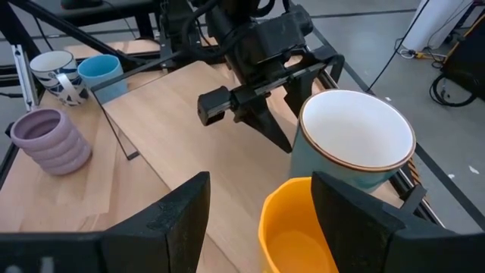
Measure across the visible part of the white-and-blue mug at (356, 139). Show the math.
Actual size ≈ 9.6 cm
Edges: (297, 128), (413, 151)
Size in the image = √((413 - 297)² + (151 - 128)²) = 118 px
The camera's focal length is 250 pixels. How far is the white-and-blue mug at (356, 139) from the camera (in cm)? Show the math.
Depth = focal length · actual size / size in the image = 250 · 9.6 / 118 = 20.3 cm
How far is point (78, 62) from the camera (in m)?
0.689
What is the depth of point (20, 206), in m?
0.428
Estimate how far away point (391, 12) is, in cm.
317.0
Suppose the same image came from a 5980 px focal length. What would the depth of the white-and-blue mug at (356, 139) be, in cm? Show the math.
Depth = focal length · actual size / size in the image = 5980 · 9.6 / 118 = 486.5 cm
